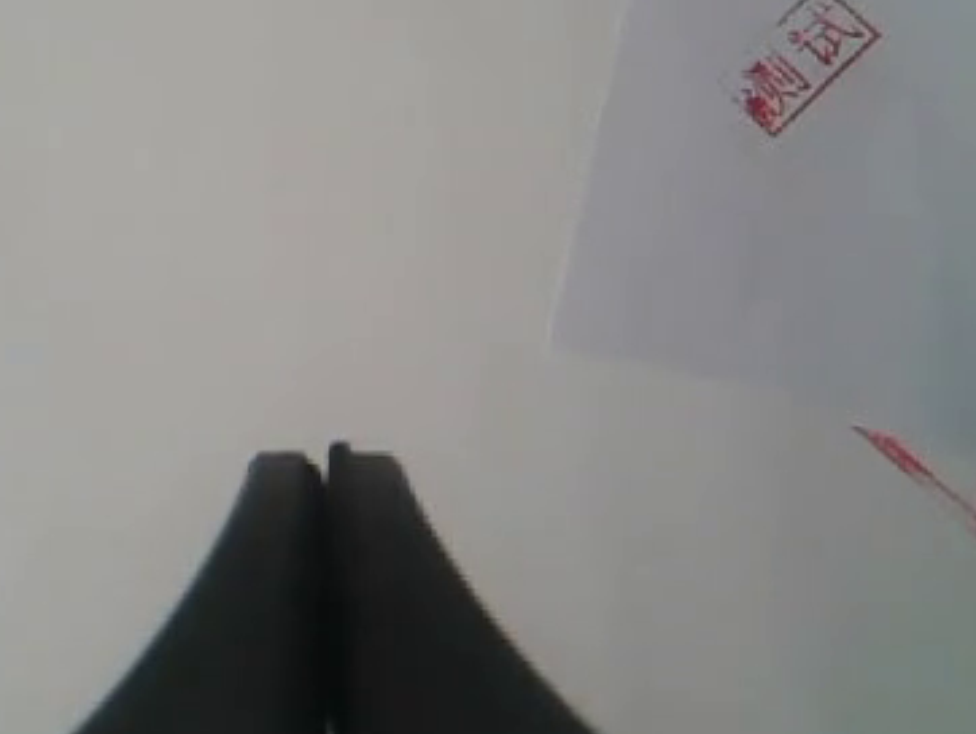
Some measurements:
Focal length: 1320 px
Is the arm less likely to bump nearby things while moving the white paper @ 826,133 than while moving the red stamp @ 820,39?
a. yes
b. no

b.

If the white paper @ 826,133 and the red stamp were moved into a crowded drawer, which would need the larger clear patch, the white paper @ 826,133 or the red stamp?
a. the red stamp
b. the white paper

b.

